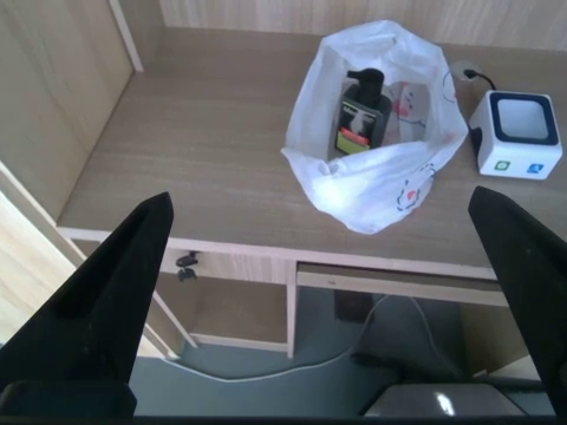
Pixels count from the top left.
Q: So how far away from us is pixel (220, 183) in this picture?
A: 54.9 cm.
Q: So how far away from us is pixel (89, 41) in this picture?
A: 55.2 cm.
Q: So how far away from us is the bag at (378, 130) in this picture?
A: 52.3 cm.
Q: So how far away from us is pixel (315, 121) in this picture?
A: 55.2 cm.
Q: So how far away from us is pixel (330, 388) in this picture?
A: 103.4 cm.
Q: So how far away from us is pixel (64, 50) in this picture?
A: 50.1 cm.
